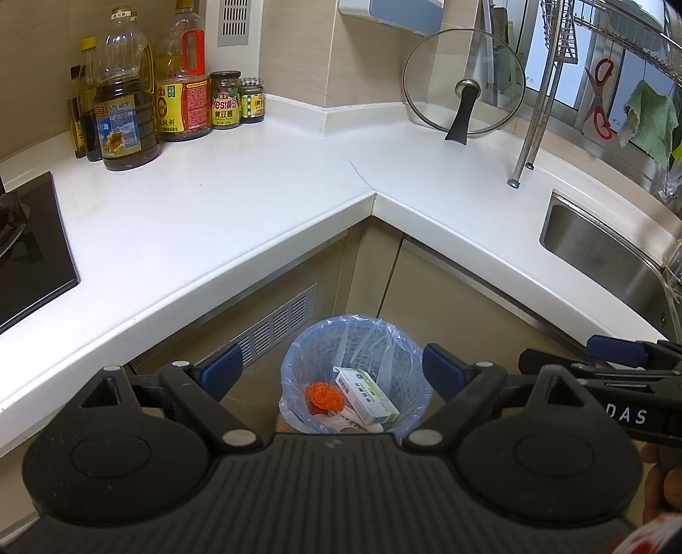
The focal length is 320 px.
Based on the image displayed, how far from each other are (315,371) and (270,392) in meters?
0.093

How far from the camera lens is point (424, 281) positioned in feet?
1.559

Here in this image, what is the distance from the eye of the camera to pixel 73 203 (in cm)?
35.4

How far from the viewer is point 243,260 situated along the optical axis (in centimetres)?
30.0

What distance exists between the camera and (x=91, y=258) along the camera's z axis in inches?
10.89

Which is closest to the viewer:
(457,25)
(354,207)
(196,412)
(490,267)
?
(196,412)

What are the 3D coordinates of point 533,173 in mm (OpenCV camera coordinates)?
(530, -255, 680)

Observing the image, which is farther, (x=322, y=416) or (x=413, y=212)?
(x=322, y=416)

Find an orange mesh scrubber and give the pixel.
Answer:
[325, 395]

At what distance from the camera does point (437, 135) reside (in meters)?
0.756

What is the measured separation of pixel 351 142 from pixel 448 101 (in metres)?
0.464

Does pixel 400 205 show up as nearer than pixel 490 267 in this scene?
No

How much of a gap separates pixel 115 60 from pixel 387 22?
1.562 feet

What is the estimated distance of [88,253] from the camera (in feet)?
0.922

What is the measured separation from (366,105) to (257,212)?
17.79 inches

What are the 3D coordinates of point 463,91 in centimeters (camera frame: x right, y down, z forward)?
(32.2, -43.6, 63.5)

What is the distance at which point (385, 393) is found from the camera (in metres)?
0.582

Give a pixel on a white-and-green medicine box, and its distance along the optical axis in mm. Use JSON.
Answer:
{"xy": [367, 397], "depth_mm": 540}

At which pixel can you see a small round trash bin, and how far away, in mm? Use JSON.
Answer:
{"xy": [356, 375], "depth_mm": 591}

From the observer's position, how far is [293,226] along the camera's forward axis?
35.1cm
